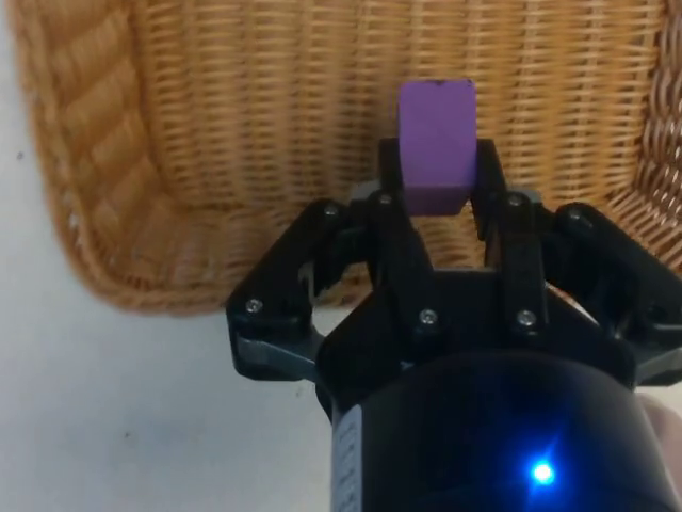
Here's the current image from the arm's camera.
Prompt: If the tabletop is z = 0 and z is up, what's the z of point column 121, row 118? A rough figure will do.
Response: 28 millimetres

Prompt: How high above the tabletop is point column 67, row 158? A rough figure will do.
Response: 65 millimetres

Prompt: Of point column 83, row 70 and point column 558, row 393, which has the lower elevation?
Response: Point column 83, row 70

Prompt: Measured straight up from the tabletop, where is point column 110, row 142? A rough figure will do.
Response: 39 millimetres

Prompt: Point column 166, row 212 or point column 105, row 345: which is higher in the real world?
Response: Point column 166, row 212

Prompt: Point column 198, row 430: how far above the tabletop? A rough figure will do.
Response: 0 millimetres

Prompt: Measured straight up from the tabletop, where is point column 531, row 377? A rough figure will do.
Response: 226 millimetres

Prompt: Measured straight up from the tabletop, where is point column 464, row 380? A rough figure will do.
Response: 225 millimetres

